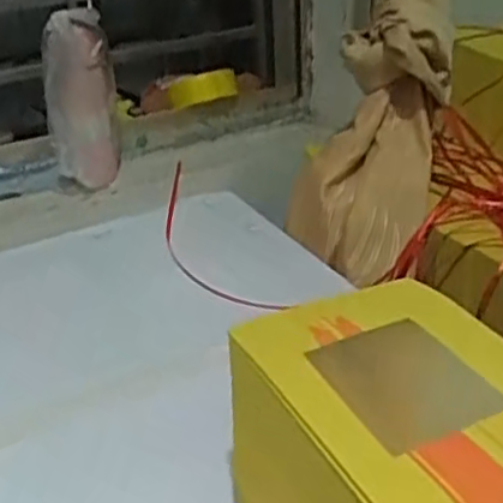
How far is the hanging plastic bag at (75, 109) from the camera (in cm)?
108.6
